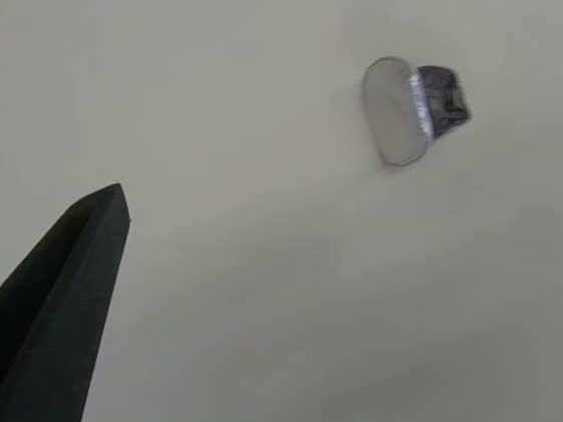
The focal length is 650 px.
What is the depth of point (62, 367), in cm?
8.9
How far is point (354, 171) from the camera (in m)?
0.23
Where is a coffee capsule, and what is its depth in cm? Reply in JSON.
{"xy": [415, 108], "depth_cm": 21.1}
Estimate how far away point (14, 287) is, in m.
0.09
